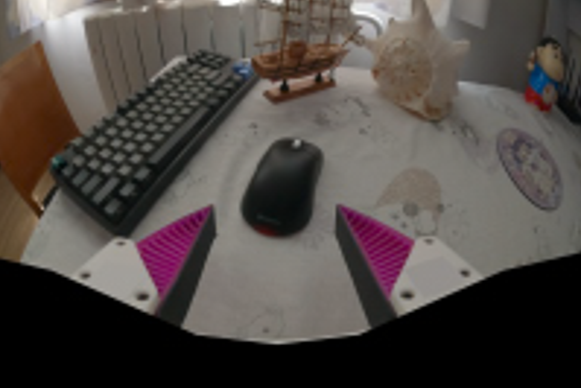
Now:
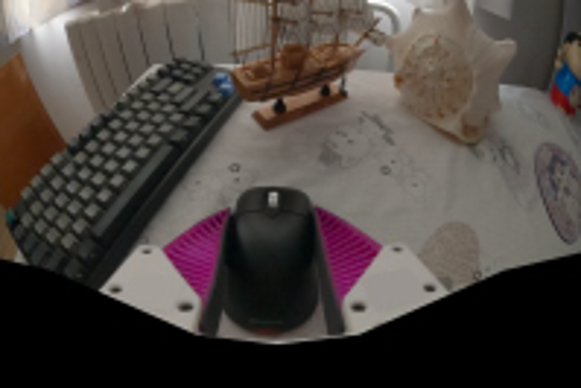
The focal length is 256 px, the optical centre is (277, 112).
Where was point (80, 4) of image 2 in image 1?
[97, 1]
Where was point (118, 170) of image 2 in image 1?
[167, 122]
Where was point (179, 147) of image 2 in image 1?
[213, 108]
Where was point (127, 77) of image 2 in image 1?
[141, 71]
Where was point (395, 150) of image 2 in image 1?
[371, 119]
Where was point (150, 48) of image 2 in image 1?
[166, 45]
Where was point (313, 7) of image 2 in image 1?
[312, 15]
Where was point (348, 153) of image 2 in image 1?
[335, 119]
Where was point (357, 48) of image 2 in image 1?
[343, 47]
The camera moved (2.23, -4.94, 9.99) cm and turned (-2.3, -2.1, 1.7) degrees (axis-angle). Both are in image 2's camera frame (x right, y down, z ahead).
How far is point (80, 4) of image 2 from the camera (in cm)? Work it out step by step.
Same point in image 1: (97, 1)
Lens distortion: too large to triangulate
Estimated depth ≈ 60.9 cm
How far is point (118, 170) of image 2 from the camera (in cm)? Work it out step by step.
Same point in image 1: (167, 122)
Lens distortion: too large to triangulate
Estimated depth ≈ 19.5 cm
